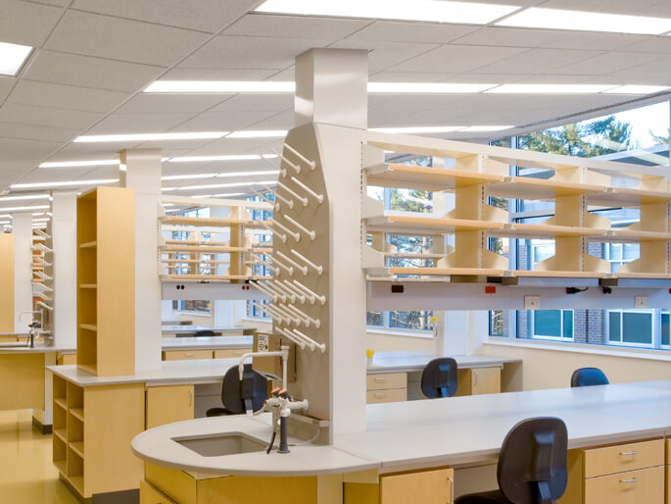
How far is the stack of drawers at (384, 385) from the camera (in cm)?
680.1
